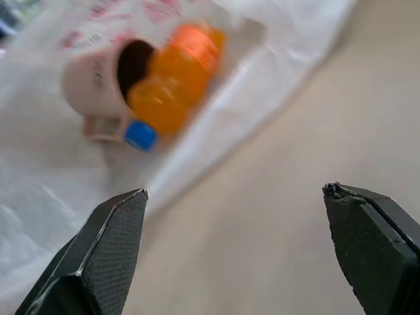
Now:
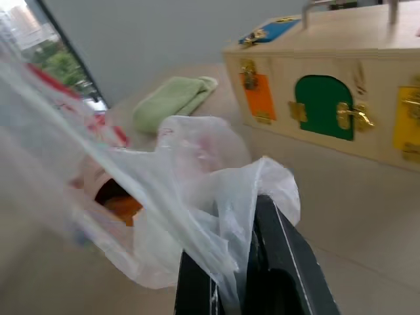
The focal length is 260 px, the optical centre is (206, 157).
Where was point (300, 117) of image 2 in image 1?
out of view
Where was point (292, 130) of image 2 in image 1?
out of view
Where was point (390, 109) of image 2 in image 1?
out of view
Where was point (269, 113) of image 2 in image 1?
out of view
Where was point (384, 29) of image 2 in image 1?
out of view
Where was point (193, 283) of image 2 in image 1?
on the gripper
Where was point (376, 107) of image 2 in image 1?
out of view
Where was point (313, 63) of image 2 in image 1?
out of view
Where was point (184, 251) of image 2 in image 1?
on the gripper
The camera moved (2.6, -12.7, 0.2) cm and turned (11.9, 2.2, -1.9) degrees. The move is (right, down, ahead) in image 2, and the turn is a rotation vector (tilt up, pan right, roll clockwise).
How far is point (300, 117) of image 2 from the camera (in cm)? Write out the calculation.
Same point in image 1: out of view, so can't triangulate
Depth by eye ~ 31.4 cm
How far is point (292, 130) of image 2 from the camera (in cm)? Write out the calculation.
Same point in image 1: out of view, so can't triangulate
Depth by eye ~ 34.0 cm
